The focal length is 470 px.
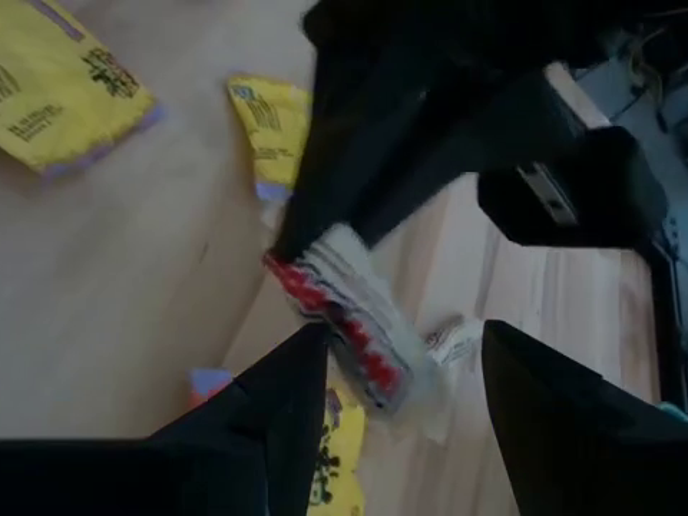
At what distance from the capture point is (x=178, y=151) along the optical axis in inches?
8.77

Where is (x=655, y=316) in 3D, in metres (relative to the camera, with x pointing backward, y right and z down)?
(-0.474, 0.322, 0.060)

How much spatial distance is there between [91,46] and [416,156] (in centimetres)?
15.9

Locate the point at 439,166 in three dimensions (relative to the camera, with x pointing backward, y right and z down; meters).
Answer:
(-0.126, 0.026, -0.025)

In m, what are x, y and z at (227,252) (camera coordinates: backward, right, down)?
(-0.220, -0.055, -0.002)

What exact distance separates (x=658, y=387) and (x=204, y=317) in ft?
1.415

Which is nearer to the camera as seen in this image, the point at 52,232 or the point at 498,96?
the point at 498,96

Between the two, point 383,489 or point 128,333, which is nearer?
point 128,333

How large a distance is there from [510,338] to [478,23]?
80 mm

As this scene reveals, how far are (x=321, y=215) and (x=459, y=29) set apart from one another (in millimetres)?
57

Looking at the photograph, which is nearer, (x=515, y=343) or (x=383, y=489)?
(x=515, y=343)

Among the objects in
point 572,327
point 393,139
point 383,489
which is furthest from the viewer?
point 572,327

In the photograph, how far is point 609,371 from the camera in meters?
0.387

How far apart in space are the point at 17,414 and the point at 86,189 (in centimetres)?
8.9

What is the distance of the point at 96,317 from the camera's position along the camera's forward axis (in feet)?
0.585

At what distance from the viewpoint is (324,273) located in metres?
0.112

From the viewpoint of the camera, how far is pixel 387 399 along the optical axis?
111mm

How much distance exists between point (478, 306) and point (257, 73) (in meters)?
0.203

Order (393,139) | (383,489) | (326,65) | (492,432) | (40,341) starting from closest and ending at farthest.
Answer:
(393,139), (326,65), (40,341), (383,489), (492,432)

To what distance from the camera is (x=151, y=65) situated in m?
0.230

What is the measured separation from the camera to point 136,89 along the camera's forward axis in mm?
209

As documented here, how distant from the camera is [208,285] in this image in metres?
0.209

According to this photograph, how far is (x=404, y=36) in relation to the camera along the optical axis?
113 millimetres
